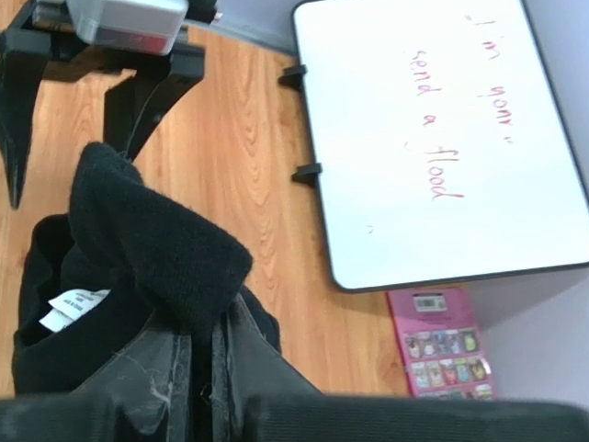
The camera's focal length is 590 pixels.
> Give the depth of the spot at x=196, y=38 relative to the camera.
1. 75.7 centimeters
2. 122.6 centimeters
1
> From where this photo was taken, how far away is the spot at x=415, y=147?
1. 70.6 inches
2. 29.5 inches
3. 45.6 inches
2
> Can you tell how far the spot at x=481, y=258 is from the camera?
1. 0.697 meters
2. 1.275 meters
1
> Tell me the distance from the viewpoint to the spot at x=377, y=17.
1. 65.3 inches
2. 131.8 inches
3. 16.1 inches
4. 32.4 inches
4
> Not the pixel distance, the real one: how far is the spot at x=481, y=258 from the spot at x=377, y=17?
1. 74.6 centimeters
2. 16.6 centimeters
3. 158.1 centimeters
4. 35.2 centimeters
4
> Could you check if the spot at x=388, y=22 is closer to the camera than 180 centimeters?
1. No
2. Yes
2
